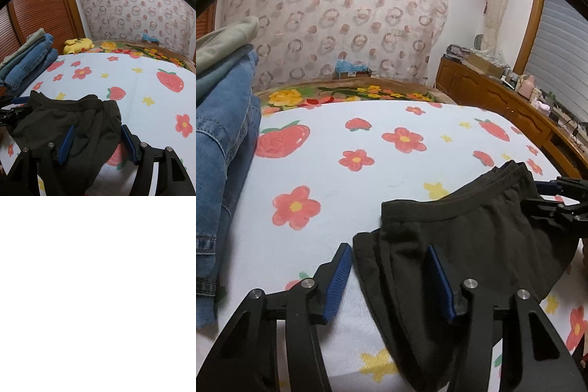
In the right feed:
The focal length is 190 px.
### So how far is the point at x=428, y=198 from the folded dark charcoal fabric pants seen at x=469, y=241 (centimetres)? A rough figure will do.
About 5 cm, straight-line.

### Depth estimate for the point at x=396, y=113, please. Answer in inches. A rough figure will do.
Maybe 11 in.

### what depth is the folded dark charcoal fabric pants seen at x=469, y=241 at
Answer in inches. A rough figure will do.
The folded dark charcoal fabric pants seen at x=469, y=241 sits about 5 in away.

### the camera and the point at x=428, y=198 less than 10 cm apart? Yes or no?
No

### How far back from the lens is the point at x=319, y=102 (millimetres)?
Somewhere near 818 mm.

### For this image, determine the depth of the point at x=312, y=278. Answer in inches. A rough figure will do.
I'd say 3 in.

